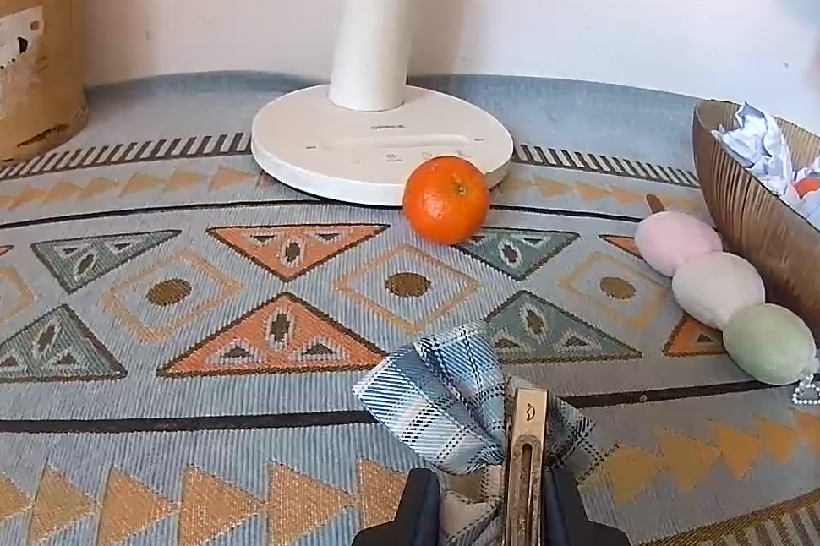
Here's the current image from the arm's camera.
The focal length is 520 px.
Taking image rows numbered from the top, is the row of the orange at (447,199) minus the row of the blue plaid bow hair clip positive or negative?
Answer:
negative
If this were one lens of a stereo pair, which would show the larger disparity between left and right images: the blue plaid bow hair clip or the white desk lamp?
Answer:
the blue plaid bow hair clip
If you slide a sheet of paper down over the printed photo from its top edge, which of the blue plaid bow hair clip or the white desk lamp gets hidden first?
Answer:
the white desk lamp
